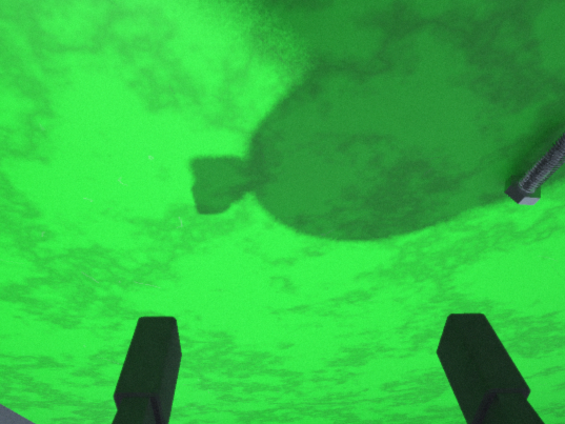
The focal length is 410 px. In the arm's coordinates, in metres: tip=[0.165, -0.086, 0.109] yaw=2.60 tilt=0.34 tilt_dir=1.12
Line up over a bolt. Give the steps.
Bolt: pixel (545, 166)
Going straight down, the gripper lands at: (292, 178)
Gap right in the image: about 0.073 m
Gap up in the image: about 0.010 m
Image right, in the arm's axes = (cos(yaw), sin(yaw)) = (cos(2.60), sin(2.60)) = (-0.857, 0.516)
Image up, in the arm's axes = (-sin(yaw), cos(yaw)) = (-0.516, -0.857)
Move = gap right * image right + gap up * image up = 0.073 * (-0.857, 0.516) + 0.010 * (-0.516, -0.857) = (-0.068, 0.029) m
New position = tip + move = (0.165, -0.086) + (-0.068, 0.029) = (0.097, -0.057) m
Distance to move = sqrt((-0.068)^2 + 0.029^2) = 0.074 m
Lined up already (within 0.02 m)? 0.074 >= 0.02, so no
